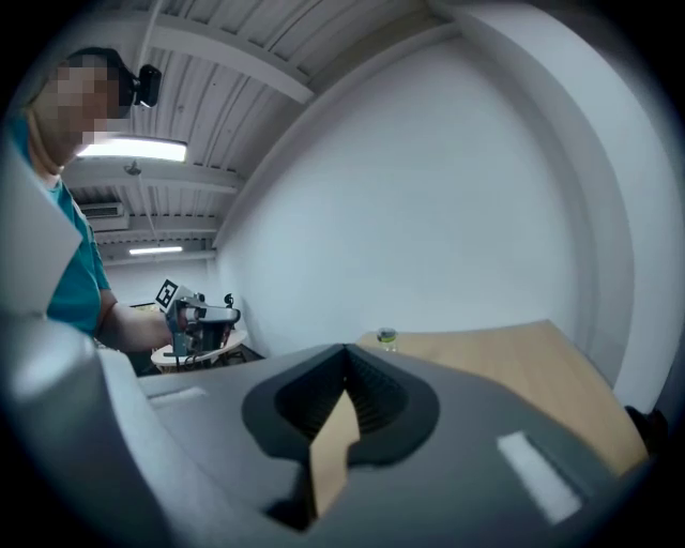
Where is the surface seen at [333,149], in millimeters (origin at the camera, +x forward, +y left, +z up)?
(950, 67, 815)

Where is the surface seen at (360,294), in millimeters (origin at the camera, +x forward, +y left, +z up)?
(960, -101, -154)

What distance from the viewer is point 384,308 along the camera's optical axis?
866mm

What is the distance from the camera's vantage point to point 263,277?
173.3cm

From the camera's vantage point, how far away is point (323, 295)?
1.15 metres

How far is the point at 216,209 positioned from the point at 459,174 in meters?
3.64

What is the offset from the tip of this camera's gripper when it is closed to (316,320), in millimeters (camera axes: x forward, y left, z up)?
(1136, 208, -355)

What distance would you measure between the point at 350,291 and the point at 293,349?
1027 mm

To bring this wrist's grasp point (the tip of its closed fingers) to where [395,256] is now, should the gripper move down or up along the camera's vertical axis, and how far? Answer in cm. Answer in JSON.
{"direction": "up", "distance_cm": 11.9}

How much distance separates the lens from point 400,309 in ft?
2.65

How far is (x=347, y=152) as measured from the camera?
890mm

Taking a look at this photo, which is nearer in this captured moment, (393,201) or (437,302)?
(437,302)

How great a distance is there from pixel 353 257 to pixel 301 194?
69.5 centimetres

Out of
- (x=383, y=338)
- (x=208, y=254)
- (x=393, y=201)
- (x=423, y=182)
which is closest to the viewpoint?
(x=383, y=338)

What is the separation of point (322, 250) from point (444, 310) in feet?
2.70

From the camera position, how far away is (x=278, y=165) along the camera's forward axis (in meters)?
1.36

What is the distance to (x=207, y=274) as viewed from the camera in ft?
12.27

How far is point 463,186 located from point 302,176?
3.641ft

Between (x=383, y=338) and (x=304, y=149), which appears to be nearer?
(x=383, y=338)

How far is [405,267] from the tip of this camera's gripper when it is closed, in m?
0.74

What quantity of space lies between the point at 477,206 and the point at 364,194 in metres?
0.57

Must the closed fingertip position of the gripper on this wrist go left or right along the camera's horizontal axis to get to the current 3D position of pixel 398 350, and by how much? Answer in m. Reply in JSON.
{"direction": "right", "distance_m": 0.246}

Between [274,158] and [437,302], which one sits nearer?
[437,302]

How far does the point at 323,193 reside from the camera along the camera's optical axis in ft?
3.44

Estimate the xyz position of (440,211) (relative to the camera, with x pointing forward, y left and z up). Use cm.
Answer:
(64.0, -43.6, 26.0)

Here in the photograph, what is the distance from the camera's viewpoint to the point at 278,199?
1398 millimetres

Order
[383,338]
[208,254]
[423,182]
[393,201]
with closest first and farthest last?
[383,338]
[423,182]
[393,201]
[208,254]
